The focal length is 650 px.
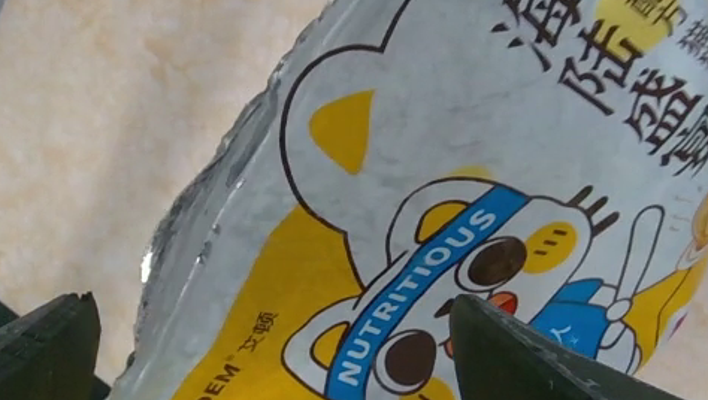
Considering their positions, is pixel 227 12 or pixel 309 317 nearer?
pixel 309 317

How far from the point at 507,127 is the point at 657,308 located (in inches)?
5.34

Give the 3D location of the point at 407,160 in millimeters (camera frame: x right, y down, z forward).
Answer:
(15, -11, 189)

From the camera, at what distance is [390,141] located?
18.4cm

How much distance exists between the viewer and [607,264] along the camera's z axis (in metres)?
0.254

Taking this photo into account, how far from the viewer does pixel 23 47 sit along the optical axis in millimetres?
576

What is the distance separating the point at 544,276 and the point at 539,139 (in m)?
0.060

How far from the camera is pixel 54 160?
1.808 ft

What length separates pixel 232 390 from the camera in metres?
0.211

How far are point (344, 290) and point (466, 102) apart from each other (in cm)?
6.9

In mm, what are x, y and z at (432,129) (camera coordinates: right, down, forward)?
(22, -20, 189)

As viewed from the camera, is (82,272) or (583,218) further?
(82,272)

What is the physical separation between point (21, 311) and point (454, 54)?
0.511 metres

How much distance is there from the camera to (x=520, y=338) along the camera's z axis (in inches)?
4.49

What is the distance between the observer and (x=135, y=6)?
1.750 feet

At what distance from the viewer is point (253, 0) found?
1.619 ft

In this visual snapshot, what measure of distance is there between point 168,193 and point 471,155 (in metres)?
0.357

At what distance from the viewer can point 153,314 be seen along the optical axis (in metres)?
0.172

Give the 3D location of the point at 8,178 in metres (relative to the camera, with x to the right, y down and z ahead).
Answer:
(-0.321, -0.020, 0.569)

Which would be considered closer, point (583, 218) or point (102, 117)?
point (583, 218)

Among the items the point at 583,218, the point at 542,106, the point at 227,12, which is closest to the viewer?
the point at 542,106

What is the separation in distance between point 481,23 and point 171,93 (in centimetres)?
37.9

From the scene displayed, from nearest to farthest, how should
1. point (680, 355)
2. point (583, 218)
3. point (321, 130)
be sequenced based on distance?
1. point (321, 130)
2. point (583, 218)
3. point (680, 355)
